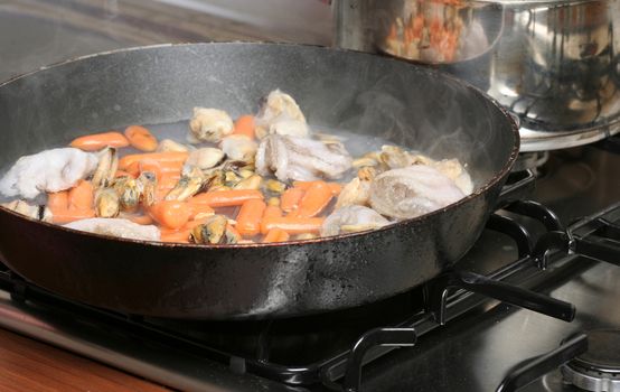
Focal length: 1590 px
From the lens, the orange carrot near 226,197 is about 0.943 meters away.
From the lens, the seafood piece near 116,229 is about 0.852 meters away.
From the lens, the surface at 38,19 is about 1.217 meters away.
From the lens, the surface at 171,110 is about 1.073 meters away.
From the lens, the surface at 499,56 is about 1.002 meters away.
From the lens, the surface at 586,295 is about 0.910 meters away.
